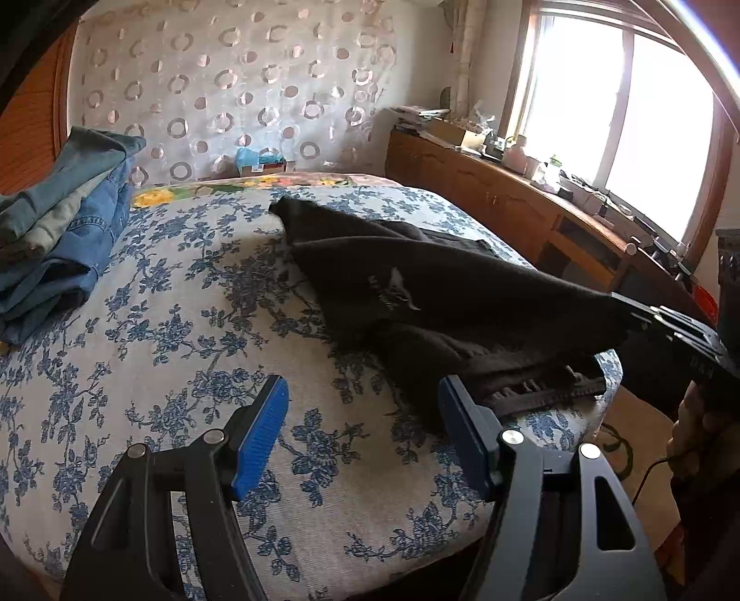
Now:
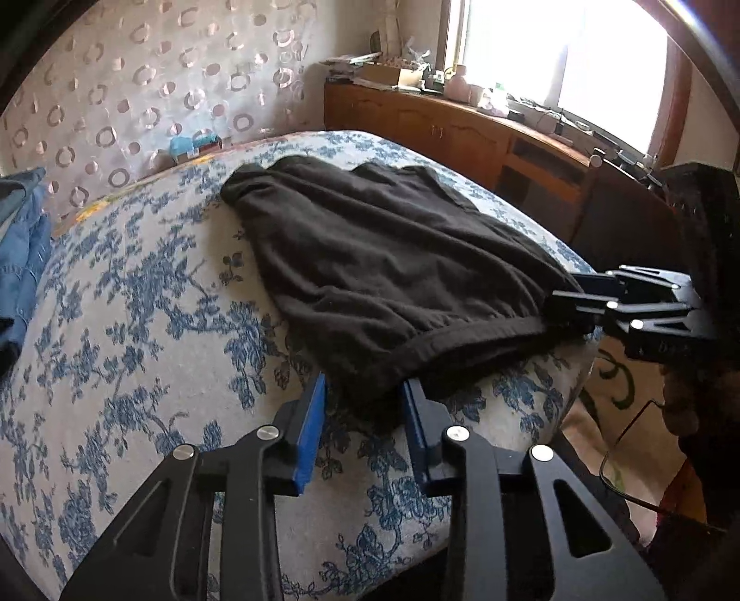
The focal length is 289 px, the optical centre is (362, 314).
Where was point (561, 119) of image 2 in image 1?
[606, 201]
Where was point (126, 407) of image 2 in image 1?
[223, 382]
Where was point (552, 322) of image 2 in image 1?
[573, 381]
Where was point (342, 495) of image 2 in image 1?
[415, 477]
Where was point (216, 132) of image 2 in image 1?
[282, 153]
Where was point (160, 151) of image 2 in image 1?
[226, 158]
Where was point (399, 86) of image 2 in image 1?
[462, 147]
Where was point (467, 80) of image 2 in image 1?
[525, 152]
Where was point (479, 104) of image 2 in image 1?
[533, 178]
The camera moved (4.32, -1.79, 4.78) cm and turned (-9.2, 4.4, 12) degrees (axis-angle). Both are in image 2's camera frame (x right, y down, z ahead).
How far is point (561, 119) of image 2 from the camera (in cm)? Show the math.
Same point in image 1: (606, 201)
Lens distortion: too large to triangulate
Depth by eye ≈ 95.6 cm
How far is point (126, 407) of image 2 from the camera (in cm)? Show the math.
Same point in image 1: (223, 382)
Lens distortion: too large to triangulate
Depth by eye ≈ 11.9 cm
